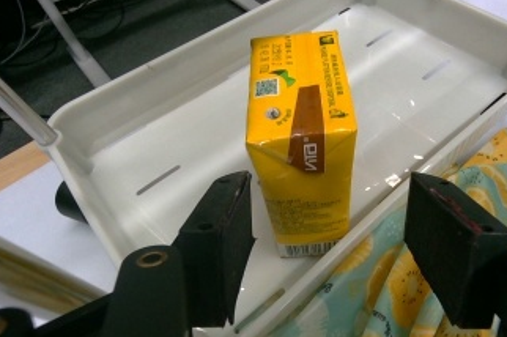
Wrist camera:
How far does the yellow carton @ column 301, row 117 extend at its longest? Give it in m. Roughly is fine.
0.12
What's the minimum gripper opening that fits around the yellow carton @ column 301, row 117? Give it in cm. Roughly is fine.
4
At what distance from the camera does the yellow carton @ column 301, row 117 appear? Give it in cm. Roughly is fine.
12
